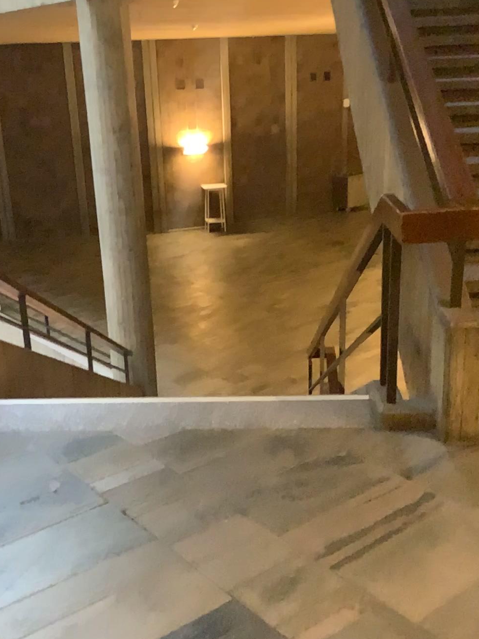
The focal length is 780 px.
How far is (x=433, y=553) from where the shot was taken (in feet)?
7.96

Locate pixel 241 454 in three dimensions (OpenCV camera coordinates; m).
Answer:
(0.01, 0.54, 3.11)

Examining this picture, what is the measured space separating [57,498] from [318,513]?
0.94 metres

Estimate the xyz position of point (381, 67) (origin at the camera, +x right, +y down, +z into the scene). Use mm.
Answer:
(735, -1304, 4108)

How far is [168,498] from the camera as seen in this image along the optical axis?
110 inches

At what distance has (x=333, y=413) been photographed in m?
3.41

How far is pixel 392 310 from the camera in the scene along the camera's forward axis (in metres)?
3.21

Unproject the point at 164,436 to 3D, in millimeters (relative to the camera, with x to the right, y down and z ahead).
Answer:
(-317, 491, 3274)

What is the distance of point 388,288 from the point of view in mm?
3188

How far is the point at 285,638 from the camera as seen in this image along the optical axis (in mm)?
2080

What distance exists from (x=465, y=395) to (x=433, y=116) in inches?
49.9

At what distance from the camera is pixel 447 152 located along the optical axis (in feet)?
10.8

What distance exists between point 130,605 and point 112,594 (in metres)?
0.08

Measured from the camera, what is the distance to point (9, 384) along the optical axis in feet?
13.3

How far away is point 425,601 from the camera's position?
7.25ft
